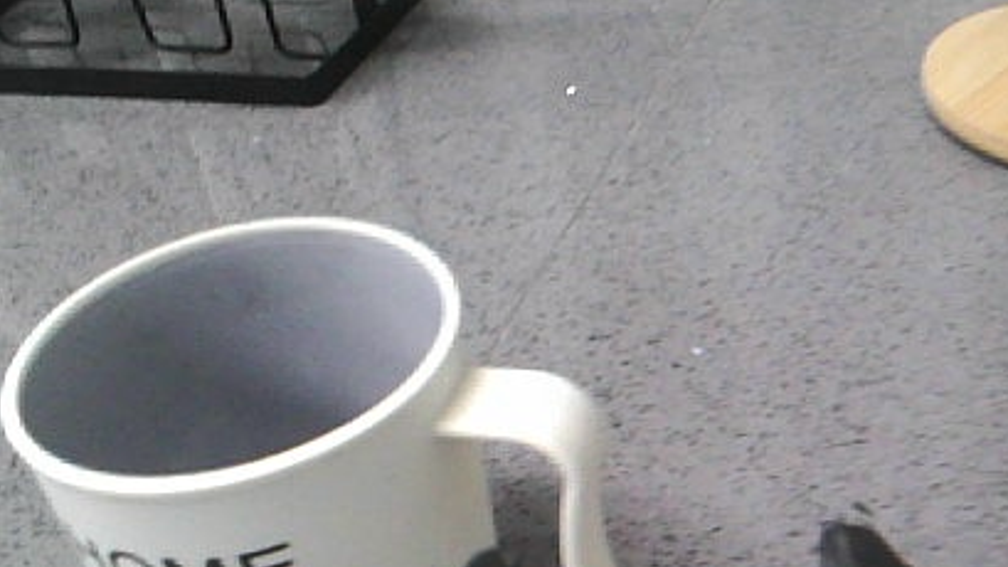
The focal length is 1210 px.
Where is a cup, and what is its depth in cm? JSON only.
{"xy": [250, 420], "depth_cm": 27.2}
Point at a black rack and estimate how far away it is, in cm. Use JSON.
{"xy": [250, 25], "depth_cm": 58.8}
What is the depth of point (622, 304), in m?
0.39
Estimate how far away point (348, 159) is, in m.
0.48
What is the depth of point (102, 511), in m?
0.20
